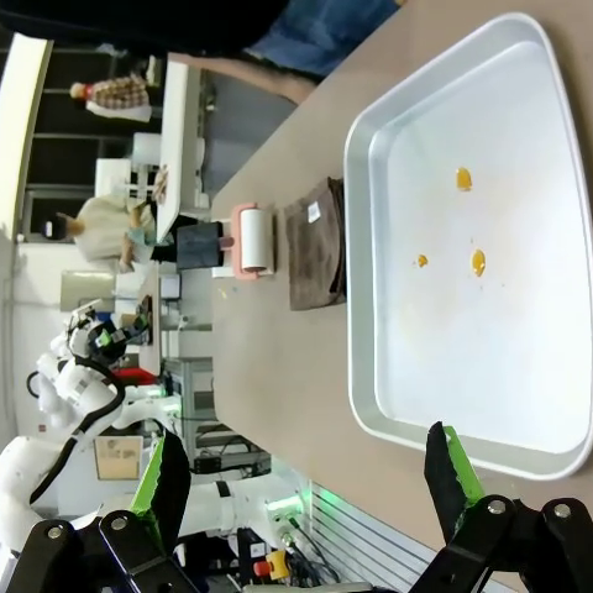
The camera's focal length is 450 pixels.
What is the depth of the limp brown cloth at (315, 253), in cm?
62.8
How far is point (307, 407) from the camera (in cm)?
66.6
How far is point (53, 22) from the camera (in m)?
0.516
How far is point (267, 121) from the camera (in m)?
3.183
